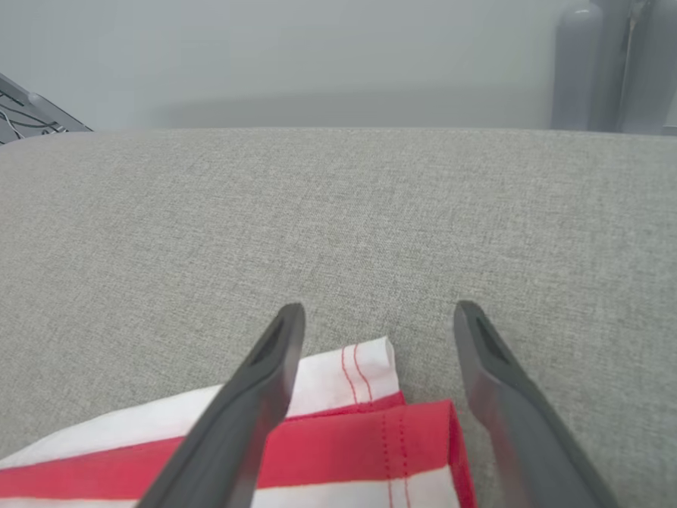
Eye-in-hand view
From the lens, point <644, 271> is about 4.6in away.
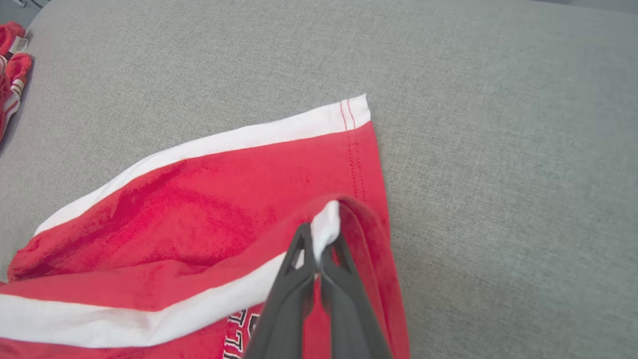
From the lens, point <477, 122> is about 7.2in away.
